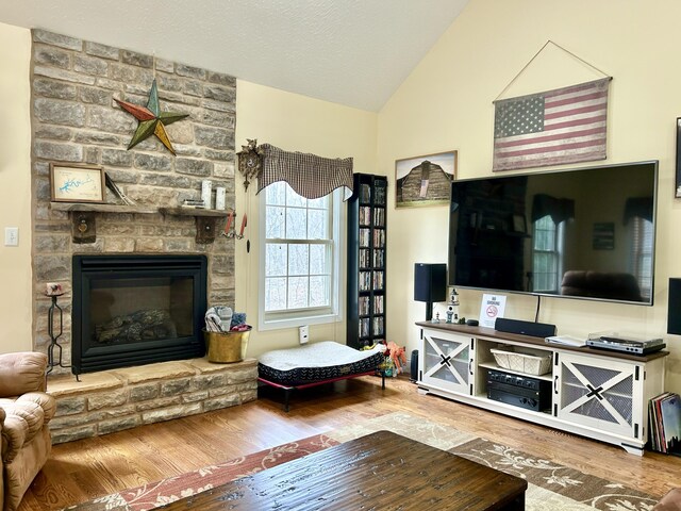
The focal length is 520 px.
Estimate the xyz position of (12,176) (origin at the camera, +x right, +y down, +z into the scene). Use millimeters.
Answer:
(-2110, -510, 3320)

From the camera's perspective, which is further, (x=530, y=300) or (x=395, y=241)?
(x=395, y=241)

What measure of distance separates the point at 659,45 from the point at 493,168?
4.64ft

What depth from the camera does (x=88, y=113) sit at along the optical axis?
11.7 feet

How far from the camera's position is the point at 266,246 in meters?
4.61

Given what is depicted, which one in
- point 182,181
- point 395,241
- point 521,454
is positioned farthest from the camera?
point 395,241

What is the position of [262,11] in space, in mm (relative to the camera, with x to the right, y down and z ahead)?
(-582, -1816, 3842)

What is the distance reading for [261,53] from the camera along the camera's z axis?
165 inches

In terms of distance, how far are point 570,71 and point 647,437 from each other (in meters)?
2.61

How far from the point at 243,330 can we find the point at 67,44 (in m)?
2.33

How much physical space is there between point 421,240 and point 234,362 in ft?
6.99

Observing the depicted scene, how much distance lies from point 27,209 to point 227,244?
4.76 ft

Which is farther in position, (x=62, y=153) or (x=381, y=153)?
(x=381, y=153)

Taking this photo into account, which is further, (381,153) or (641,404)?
(381,153)

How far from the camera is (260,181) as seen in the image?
14.6 ft

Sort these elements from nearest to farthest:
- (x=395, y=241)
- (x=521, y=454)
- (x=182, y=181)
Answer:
(x=521, y=454) → (x=182, y=181) → (x=395, y=241)

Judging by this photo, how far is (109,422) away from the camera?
333 centimetres

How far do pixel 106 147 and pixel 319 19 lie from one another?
1.90 metres

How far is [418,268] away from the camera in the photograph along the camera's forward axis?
15.0ft

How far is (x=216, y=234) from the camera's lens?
4.20 metres

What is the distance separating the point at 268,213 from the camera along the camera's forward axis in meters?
4.65

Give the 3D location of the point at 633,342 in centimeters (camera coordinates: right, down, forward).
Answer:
(182, 54, 321)

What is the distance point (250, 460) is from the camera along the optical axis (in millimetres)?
2967
